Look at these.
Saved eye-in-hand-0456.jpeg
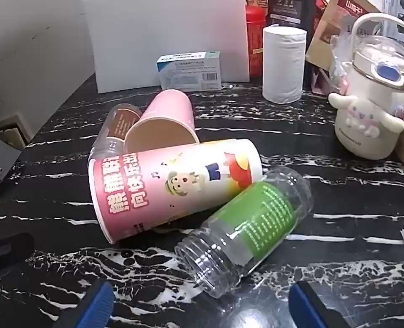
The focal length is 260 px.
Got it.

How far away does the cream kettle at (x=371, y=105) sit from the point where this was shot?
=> 25.5 cm
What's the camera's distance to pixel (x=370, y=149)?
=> 29.6 cm
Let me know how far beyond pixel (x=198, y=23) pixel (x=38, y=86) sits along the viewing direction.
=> 35.3 cm
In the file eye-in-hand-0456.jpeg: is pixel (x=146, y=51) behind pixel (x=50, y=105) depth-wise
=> no
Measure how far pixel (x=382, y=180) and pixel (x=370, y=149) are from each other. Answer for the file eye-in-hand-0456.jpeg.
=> 4.6 cm
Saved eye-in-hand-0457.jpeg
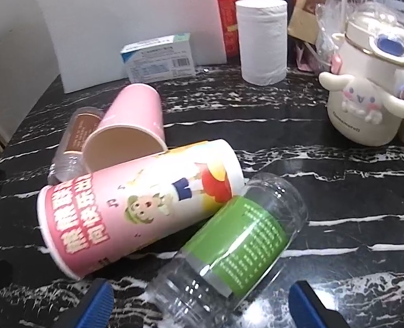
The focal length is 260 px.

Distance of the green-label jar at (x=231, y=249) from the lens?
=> 15.7 cm
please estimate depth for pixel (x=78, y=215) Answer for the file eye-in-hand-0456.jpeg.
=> 30.1 cm
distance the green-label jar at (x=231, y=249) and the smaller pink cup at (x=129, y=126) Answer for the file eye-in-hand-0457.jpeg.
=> 14.1 cm
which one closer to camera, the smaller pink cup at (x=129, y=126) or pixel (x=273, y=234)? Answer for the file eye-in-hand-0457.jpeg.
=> pixel (x=273, y=234)
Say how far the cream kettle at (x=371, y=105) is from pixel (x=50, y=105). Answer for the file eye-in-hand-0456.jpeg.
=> 99.9 cm
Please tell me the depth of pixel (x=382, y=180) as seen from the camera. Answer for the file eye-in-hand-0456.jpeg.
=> 29.1 cm
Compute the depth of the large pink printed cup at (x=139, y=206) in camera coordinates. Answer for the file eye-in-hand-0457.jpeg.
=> 18.5 cm
